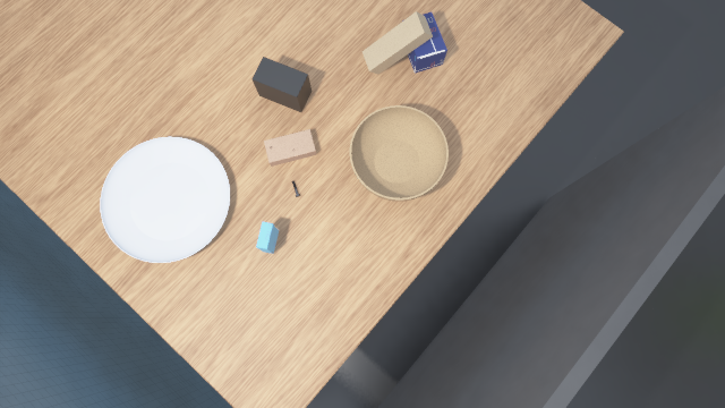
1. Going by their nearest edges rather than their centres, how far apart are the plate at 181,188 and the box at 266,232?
0.070 metres
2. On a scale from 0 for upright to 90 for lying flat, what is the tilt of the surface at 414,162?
88°
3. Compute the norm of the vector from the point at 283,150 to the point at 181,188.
0.191 metres
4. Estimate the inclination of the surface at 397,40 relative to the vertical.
51°
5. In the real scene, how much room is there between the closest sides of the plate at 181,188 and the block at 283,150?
0.075 metres
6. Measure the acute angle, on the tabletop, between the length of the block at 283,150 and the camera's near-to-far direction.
75°
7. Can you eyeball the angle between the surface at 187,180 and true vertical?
90°
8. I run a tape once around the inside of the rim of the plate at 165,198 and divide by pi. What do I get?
0.217 metres
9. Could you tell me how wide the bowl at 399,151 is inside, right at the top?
0.158 metres
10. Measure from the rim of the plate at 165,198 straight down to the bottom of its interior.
0.022 metres
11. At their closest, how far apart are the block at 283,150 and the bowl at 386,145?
0.065 metres
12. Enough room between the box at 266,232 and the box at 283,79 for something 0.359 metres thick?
No
